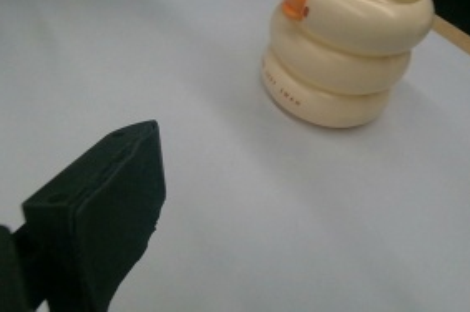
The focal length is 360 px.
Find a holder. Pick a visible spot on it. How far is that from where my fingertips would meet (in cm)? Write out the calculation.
Where the fingertips would meet: at (316, 134), depth: about 11.2 cm
Holder: at (344, 39), depth: about 21.1 cm
Forward = object depth - fingertip depth = 21.1 - 11.2 = 9.9 cm
Right of the fingertips: about 2.4 cm
Down from the fingertips: about -5.0 cm
Distance = sqrt(forward^2 + right^2 + down^2) = sqrt(9.9^2 + 2.4^2 + (-5.0)^2) = 11.3 cm
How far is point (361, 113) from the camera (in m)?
0.255
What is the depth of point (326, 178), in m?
0.233
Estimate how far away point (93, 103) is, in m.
0.230
